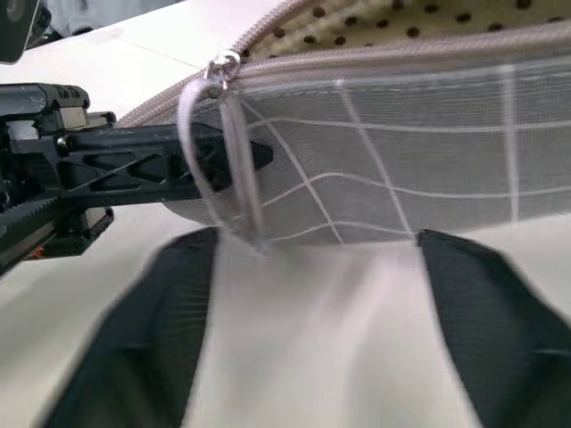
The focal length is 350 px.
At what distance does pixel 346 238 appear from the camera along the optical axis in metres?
0.176

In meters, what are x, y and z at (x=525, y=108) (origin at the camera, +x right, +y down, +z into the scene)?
(0.070, -0.031, 0.100)

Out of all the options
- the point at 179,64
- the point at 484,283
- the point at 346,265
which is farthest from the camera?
the point at 179,64

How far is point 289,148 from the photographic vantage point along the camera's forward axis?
12.6 centimetres

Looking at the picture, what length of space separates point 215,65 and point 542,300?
0.100m

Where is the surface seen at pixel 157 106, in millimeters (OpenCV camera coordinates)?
(-46, -40, 132)

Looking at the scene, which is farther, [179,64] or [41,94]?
[179,64]

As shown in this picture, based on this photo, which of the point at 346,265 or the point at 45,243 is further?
the point at 346,265

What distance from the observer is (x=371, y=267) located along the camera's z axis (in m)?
0.181

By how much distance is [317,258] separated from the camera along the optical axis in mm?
186

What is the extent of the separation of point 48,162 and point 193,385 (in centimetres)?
9.1

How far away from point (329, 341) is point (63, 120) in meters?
0.136

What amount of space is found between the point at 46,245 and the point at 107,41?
19.22 inches

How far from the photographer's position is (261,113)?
0.113 metres

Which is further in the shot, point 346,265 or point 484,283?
point 346,265

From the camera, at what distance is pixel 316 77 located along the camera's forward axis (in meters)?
0.102

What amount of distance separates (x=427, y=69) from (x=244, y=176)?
0.064m

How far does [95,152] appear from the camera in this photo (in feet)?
0.386

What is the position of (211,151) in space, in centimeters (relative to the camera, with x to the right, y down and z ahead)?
(-2.3, -2.1, 11.5)

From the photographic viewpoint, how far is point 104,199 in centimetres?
12.4

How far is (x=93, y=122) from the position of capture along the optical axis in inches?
5.41

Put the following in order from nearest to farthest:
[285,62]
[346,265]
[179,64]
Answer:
1. [285,62]
2. [346,265]
3. [179,64]

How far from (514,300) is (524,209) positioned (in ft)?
0.298
